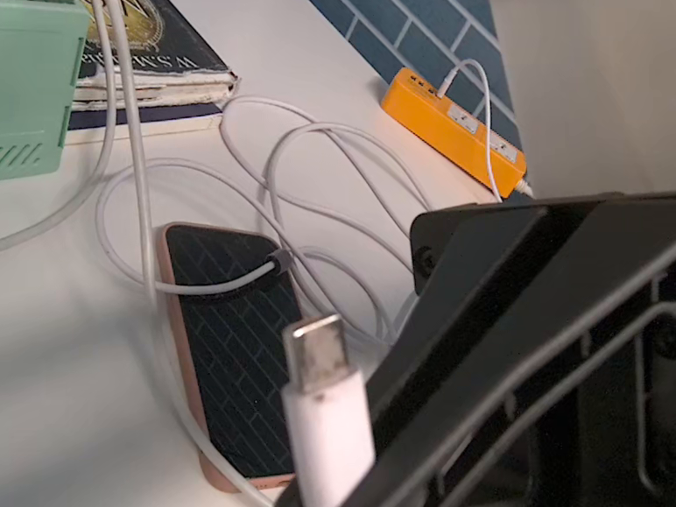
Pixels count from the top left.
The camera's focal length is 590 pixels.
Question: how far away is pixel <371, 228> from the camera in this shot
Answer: 43.4 centimetres

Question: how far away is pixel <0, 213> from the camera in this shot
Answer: 29.0 centimetres

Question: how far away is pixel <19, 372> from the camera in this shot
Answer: 24.3 centimetres

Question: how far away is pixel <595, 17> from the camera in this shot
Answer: 10.0 centimetres

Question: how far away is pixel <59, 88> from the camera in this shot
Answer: 29.4 centimetres

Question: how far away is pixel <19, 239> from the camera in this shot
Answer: 28.0 centimetres

